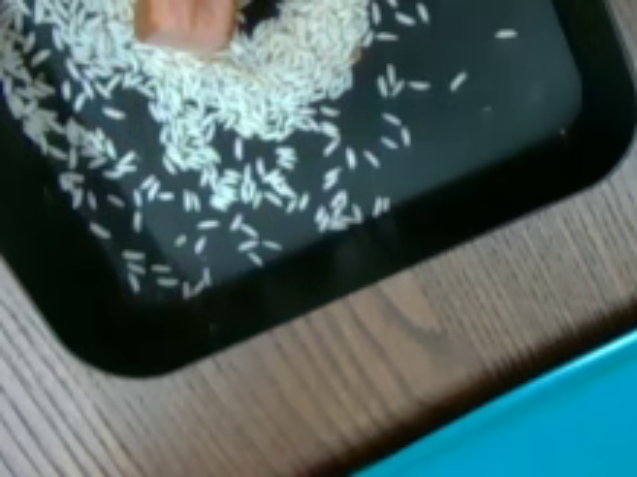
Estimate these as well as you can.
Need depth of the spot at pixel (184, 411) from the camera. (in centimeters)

35.1cm

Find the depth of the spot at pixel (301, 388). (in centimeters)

34.5cm

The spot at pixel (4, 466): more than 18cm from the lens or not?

Yes

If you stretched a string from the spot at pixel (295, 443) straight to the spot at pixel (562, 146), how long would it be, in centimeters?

14.4cm

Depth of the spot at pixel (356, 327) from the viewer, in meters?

0.337m

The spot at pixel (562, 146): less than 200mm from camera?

No

